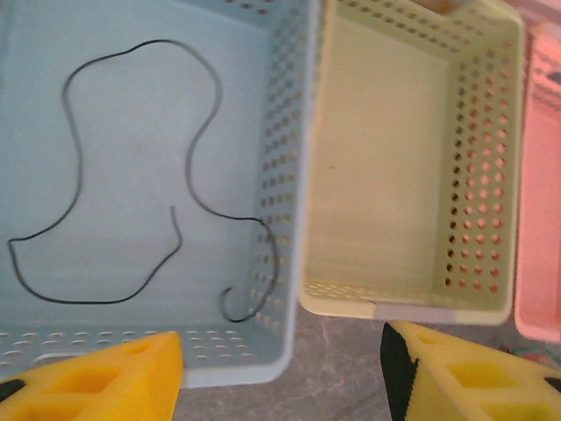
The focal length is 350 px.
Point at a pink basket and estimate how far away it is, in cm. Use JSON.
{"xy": [538, 276], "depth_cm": 43.6}
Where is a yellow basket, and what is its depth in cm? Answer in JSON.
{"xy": [412, 236], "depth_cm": 36.2}
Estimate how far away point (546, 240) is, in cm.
44.7
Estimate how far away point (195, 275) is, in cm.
27.8
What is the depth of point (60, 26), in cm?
25.2
